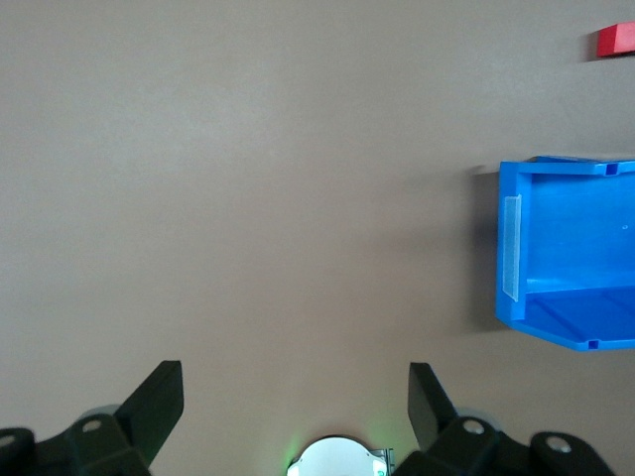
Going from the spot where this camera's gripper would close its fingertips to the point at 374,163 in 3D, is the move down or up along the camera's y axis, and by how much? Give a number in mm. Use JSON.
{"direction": "up", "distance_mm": 183}

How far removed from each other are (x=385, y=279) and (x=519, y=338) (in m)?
0.251

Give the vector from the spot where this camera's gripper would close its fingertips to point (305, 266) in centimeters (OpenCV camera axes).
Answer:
(-1.5, -2.3, 46.5)

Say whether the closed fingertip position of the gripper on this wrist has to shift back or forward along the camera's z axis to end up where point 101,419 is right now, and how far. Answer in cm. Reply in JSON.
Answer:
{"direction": "back", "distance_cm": 5.7}

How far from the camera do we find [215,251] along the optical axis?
2.057 feet

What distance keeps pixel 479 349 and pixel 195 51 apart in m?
0.654

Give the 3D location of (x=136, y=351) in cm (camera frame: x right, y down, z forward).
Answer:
(-32.5, 19.3, 67.5)

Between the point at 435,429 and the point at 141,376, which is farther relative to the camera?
the point at 141,376

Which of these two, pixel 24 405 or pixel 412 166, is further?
pixel 24 405

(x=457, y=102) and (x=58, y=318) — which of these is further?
(x=58, y=318)

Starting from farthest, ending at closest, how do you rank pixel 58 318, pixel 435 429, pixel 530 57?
pixel 58 318 > pixel 530 57 > pixel 435 429

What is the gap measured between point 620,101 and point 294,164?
1.582ft

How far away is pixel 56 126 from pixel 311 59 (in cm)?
40.1

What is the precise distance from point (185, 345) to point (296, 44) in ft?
1.711

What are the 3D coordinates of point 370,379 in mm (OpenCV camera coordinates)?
(88, 241, 675)

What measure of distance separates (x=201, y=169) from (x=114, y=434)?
21.03 inches

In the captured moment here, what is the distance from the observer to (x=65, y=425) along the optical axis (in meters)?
0.705

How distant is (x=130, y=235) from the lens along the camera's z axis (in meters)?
0.623

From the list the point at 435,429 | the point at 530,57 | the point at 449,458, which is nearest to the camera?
the point at 449,458

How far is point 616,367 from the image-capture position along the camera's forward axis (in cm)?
64.7

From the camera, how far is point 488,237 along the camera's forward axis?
60.5 cm

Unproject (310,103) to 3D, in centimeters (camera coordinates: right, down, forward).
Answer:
(-1.6, -20.5, 56.7)

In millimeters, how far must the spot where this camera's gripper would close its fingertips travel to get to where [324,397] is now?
566

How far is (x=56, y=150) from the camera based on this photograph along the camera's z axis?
59.0 centimetres

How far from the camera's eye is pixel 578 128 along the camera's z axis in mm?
560

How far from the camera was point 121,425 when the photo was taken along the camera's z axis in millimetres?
112

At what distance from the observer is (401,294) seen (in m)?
0.637
